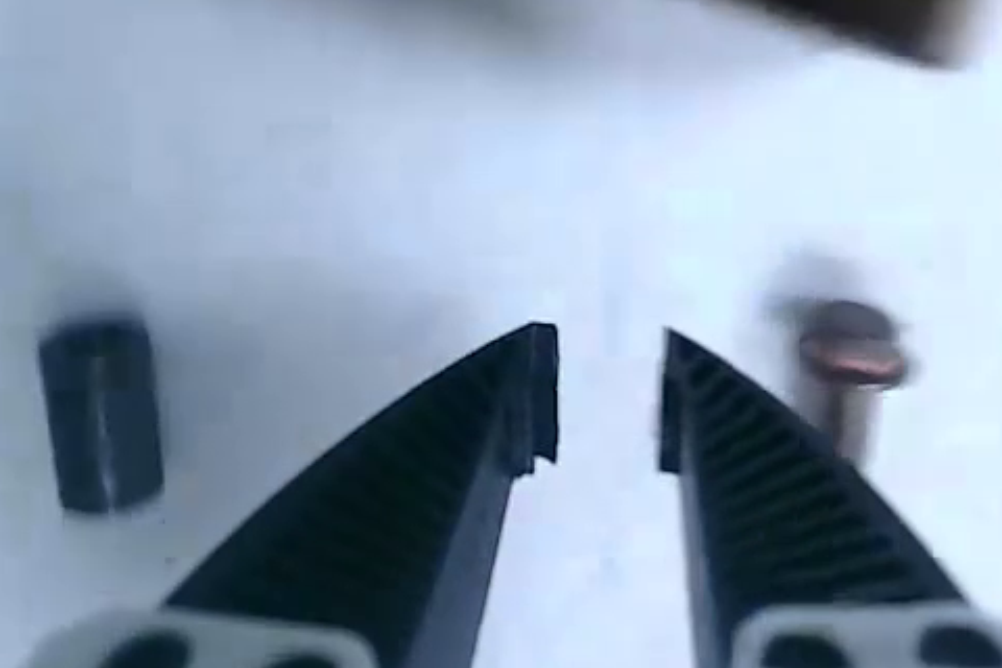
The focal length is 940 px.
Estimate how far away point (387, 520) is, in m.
0.094
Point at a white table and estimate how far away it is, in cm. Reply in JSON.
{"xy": [347, 182], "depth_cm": 16.9}
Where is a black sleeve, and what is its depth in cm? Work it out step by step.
Location: (99, 410)
Edge pixels: (90, 319), (117, 511)
Apparent span = √((117 − 90)² + (511 − 319)²) = 194 px
Real span ≈ 3.5 cm
Depth = focal length × real span ÷ apparent span = 940 × 3.5 ÷ 194 = 17.0 cm
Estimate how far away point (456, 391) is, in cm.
11.7
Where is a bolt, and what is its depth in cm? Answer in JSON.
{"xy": [850, 362], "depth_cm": 16.1}
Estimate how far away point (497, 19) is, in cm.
16.1
